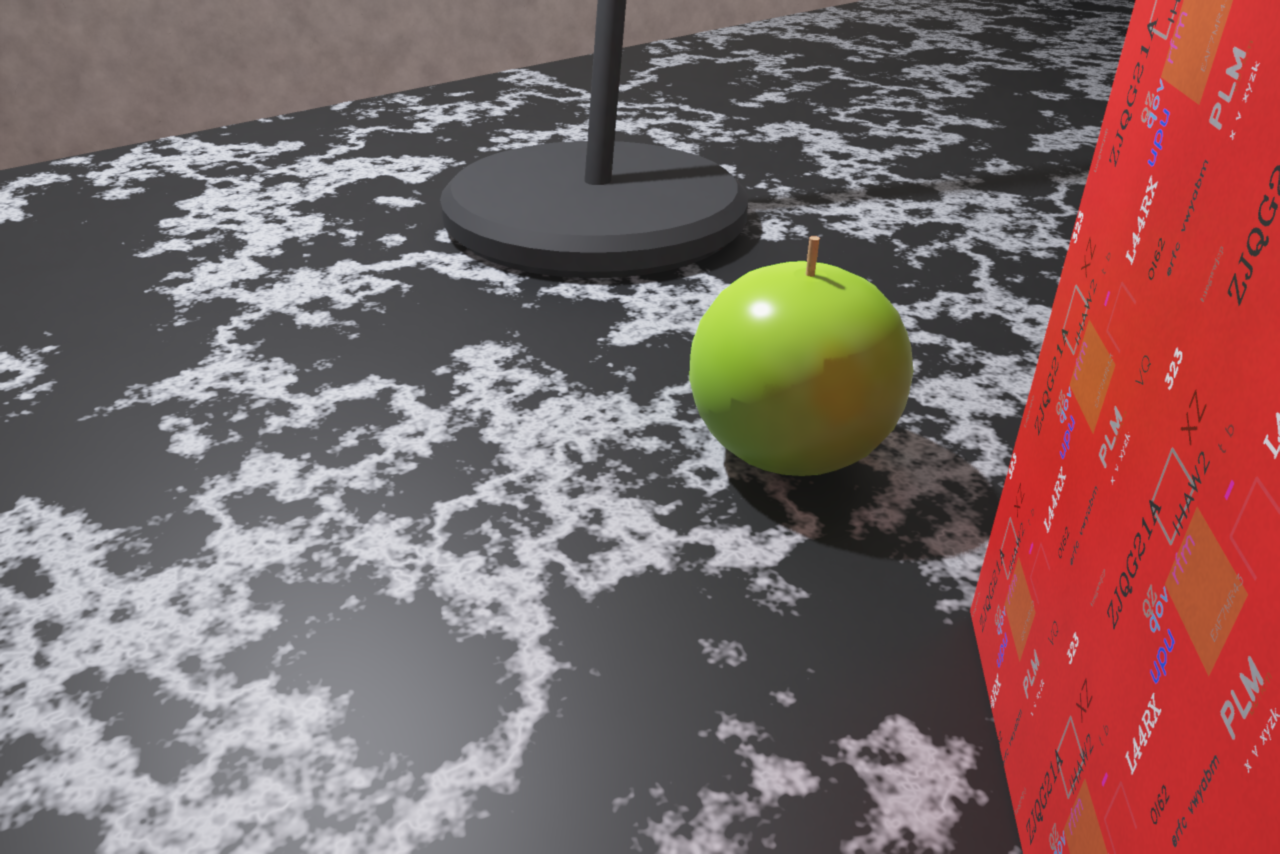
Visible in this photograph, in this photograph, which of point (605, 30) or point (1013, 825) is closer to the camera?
point (1013, 825)

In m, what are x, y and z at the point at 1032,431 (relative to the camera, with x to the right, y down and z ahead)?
(0.077, 0.001, 0.189)

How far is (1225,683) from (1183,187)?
66 millimetres

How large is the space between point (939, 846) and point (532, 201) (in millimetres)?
304

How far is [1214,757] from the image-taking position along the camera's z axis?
110 millimetres

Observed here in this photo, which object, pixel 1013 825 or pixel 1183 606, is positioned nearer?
pixel 1183 606

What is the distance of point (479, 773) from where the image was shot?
187 mm

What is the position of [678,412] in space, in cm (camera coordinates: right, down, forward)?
(1.2, -0.5, 29.9)

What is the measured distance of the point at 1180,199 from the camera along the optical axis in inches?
5.16

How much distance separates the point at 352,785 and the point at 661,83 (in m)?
0.566

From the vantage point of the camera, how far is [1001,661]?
0.645ft

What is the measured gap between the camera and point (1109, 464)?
0.148 meters

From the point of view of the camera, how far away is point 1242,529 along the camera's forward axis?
4.24 inches

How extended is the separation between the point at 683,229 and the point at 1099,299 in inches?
9.46

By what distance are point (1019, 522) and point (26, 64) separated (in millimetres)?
2429

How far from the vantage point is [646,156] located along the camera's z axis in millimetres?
460

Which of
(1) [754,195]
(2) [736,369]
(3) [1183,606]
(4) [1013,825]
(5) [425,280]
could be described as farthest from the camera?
(1) [754,195]

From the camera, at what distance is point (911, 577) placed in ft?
0.775

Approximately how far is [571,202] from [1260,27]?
1.026 ft

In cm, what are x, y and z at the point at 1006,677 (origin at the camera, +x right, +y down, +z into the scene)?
(7.3, 5.0, 19.2)

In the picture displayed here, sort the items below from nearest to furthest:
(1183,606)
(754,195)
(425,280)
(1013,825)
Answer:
(1183,606) < (1013,825) < (425,280) < (754,195)

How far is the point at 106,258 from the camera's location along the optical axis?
0.394 meters

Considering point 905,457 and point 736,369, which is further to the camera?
point 905,457
